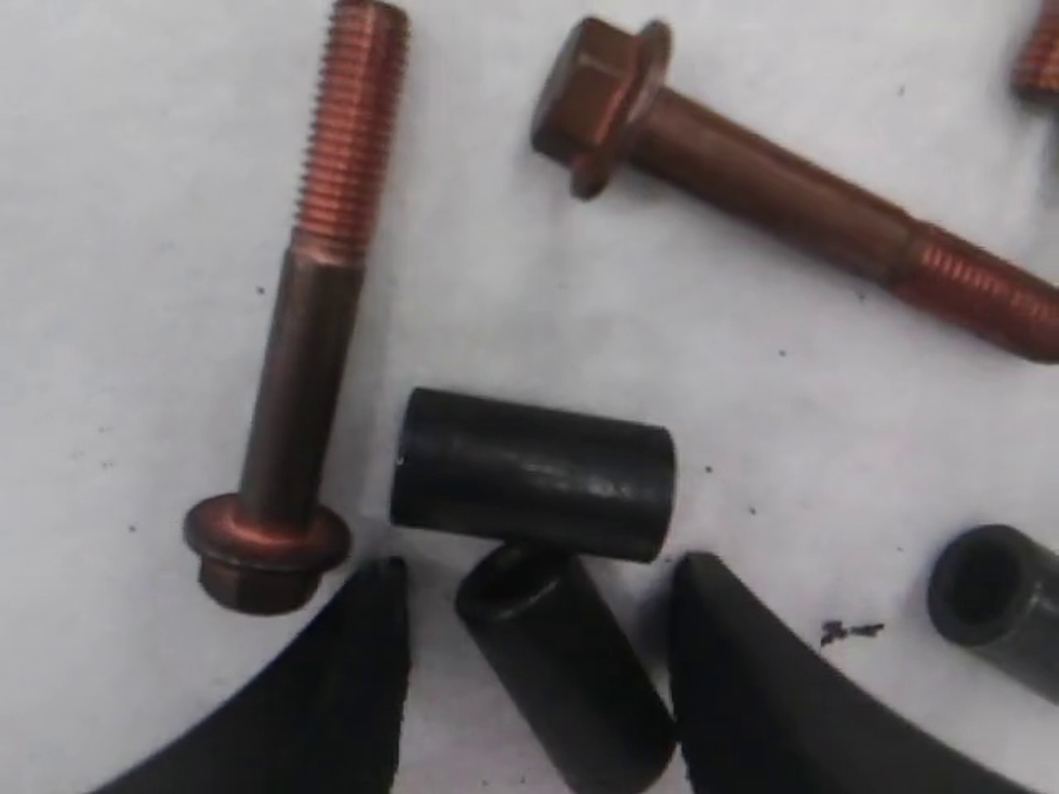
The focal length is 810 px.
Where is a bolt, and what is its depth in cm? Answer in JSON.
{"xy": [306, 381], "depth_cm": 9.7}
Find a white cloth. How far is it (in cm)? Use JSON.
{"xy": [133, 133], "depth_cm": 9.2}
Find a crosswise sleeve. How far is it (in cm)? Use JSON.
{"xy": [533, 473], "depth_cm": 9.9}
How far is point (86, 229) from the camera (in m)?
0.096
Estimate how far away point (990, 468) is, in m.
0.110
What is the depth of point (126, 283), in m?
0.098
